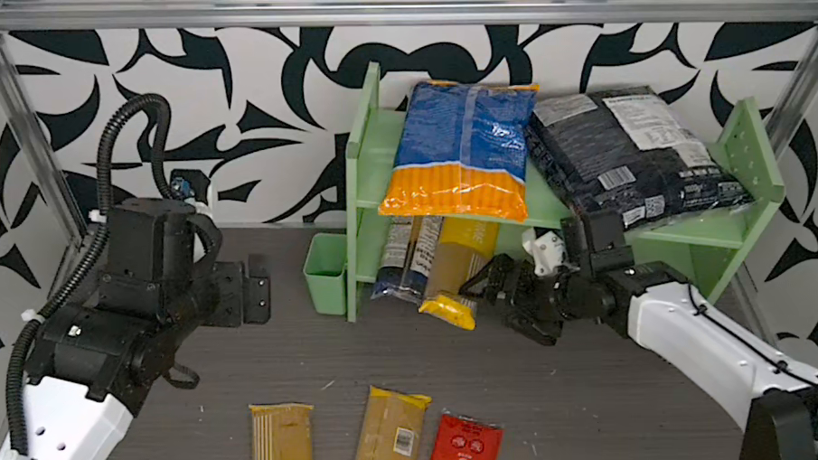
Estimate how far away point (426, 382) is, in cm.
102.6
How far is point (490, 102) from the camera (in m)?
0.915
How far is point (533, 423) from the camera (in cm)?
97.8
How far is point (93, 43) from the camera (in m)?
1.005
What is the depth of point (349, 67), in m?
1.034
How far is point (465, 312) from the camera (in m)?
0.924
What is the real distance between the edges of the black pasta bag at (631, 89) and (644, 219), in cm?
22.3
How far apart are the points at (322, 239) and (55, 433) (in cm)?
66.8
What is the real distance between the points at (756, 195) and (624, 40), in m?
0.325
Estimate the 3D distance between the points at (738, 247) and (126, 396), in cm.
72.8
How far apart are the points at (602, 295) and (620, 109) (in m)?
0.338
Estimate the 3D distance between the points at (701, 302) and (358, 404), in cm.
50.7
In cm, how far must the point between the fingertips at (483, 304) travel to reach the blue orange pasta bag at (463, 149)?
20.9
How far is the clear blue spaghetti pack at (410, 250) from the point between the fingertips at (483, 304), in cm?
13.5
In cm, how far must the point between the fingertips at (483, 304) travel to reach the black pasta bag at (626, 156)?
25.9
